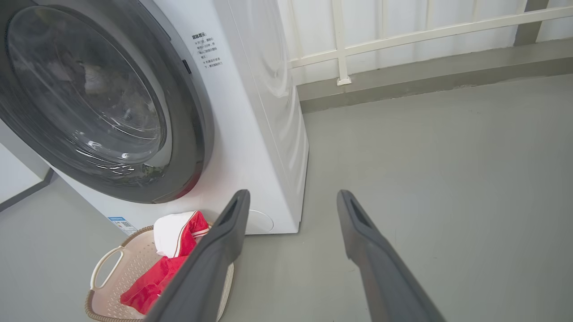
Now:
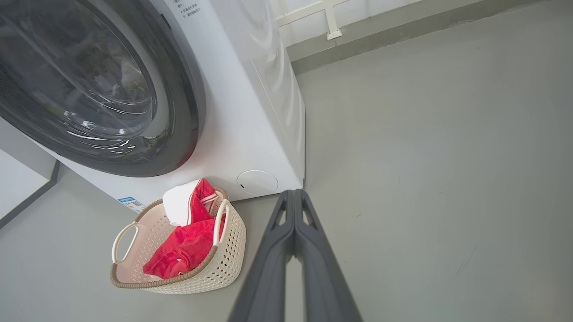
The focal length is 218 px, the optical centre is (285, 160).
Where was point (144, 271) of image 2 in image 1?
[121, 300]
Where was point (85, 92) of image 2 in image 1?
[98, 113]
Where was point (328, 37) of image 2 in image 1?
[338, 83]
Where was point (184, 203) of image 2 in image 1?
[175, 235]
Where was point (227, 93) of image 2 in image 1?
[236, 136]
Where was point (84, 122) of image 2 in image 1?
[89, 142]
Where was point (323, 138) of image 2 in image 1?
[324, 182]
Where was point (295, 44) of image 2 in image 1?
[306, 83]
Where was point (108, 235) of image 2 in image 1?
[90, 252]
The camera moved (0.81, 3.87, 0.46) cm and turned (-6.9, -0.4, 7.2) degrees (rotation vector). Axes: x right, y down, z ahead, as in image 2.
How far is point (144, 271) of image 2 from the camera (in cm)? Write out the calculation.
Same point in image 1: (121, 300)
Lens distortion: too large to triangulate
Depth by eye: about 51.3 cm
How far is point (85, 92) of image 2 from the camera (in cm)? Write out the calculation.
Same point in image 1: (98, 113)
Lens distortion: too large to triangulate
Depth by eye: about 42.2 cm
